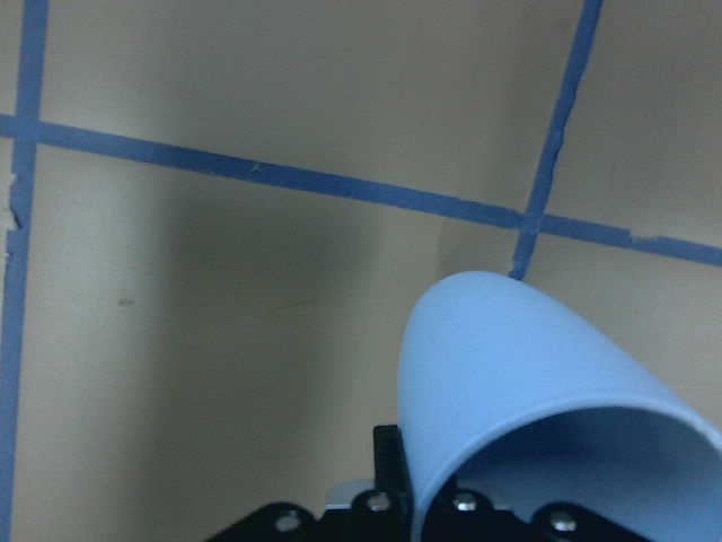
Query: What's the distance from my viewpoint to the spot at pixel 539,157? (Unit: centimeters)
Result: 25.6
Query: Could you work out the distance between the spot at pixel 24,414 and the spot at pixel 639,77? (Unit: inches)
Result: 13.6
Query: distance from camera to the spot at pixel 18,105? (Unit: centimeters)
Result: 22.5
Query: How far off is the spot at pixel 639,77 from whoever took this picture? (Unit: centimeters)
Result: 25.2
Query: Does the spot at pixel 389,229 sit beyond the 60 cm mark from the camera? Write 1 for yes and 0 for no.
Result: 0
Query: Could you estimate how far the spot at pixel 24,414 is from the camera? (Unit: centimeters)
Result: 26.1
